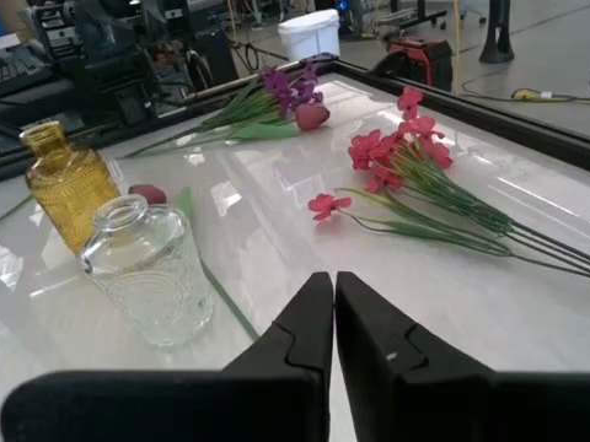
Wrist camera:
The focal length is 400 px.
nearer the camera, the spot at pixel (530, 254) or the spot at pixel (396, 161): spot at pixel (530, 254)
farther one between the spot at pixel (352, 173) and the spot at pixel (503, 259): spot at pixel (352, 173)
the spot at pixel (574, 74) depth from viewpoint (inches): 95.5
depth margin the spot at pixel (314, 144) over the spot at pixel (451, 351) (inches): 15.8
